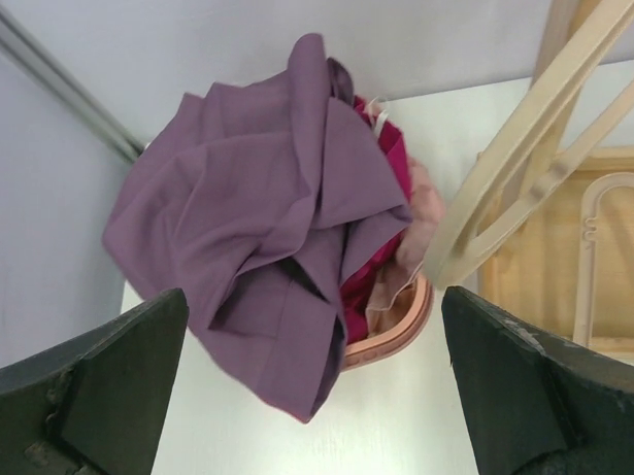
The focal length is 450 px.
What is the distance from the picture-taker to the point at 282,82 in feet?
1.410

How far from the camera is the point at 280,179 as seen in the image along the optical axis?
370 mm

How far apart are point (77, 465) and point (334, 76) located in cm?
40.6

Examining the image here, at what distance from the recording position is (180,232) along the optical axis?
1.128ft

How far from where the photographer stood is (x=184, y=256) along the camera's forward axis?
332mm

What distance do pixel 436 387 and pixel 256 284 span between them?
273 millimetres

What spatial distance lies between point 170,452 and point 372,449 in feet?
0.808

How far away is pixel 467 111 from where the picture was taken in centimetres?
63.1

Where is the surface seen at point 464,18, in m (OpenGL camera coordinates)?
(0.183, 0.272, -0.549)

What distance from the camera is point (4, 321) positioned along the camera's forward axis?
498 millimetres

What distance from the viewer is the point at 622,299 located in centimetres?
48.4

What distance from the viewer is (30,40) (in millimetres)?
551

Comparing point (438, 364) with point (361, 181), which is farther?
point (438, 364)

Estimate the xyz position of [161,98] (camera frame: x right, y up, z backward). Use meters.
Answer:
(-0.230, 0.206, -0.660)

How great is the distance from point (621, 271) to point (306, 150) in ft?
1.276

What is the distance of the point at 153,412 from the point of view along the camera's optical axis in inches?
4.61

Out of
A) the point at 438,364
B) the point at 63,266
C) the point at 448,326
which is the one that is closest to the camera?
the point at 448,326

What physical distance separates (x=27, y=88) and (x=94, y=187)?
0.159 m

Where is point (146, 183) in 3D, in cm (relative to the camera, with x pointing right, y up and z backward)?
(-14.4, 4.5, -37.8)

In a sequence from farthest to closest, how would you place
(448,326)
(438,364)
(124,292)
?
1. (124,292)
2. (438,364)
3. (448,326)

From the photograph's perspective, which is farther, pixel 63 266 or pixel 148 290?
pixel 63 266

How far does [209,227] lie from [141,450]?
0.245 meters

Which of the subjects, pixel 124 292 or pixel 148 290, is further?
pixel 124 292
